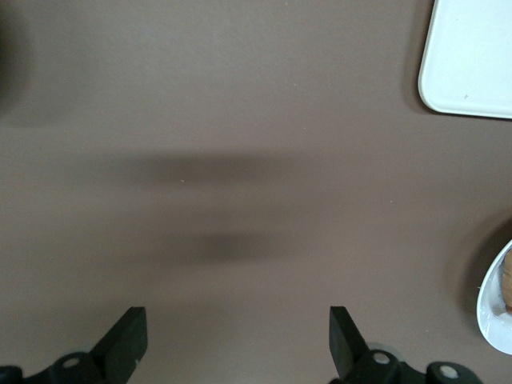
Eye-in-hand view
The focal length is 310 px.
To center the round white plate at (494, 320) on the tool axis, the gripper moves 33 centimeters to the right and 13 centimeters down.
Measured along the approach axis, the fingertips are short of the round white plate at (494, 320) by 24 centimeters.
